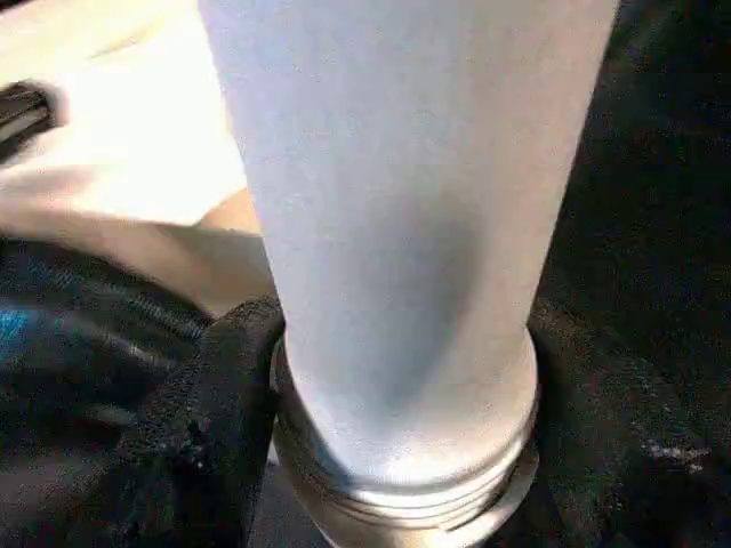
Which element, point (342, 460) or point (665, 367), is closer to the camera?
point (342, 460)

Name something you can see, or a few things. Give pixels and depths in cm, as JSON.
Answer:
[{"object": "threaded collar", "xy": [402, 513], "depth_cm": 8.0}]

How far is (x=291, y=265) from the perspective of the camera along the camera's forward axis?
2.44 inches

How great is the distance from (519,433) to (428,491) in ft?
0.062

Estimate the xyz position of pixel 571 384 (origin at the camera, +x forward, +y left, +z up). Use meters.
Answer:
(0.074, -0.034, -0.018)

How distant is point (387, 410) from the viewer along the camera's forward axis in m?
0.071

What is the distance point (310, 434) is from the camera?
0.082 metres

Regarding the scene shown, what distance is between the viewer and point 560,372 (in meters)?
0.078

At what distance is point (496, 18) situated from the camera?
39mm

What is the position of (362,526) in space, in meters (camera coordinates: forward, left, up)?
(0.083, 0.001, -0.046)

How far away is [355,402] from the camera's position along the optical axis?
7.2cm

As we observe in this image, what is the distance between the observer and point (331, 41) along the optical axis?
0.134ft

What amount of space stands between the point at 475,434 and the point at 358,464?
2.1 cm

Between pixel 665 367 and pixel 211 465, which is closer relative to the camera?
pixel 211 465

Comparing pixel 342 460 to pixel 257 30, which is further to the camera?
pixel 342 460

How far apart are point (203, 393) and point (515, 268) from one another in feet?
0.162

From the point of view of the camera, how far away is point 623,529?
0.063 meters
